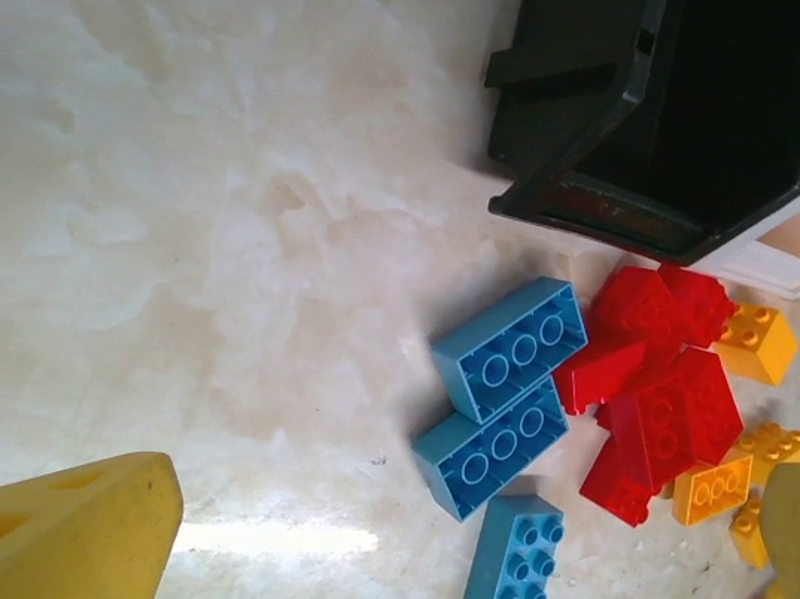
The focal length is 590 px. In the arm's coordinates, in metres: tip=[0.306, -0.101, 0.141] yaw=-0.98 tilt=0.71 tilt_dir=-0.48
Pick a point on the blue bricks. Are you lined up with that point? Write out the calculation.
Blue bricks: at (507, 350)
Where the gripper would land if it went straight down: (239, 332)
Offset right in the image ≈ 0.098 m
Offset up in the image ≈ -0.017 m
Image right, in the arm's axes = (cos(yaw), sin(yaw)) = (cos(-0.98), sin(-0.98)) = (0.557, -0.830)
Image up, in the arm's axes = (-sin(yaw), cos(yaw)) = (0.830, 0.557)
Move = offset right · image right + offset up · image up = 0.098 · (0.557, -0.830) + (-0.017) · (0.830, 0.557) = (0.040, -0.091) m
Target = tip + move = (0.306, -0.101) + (0.040, -0.091) = (0.346, -0.192) m
Length of the move = √(0.040² + (-0.091)²) = 0.099 m
Lined up (within 0.02 m)? 0.099 ≥ 0.02, so no
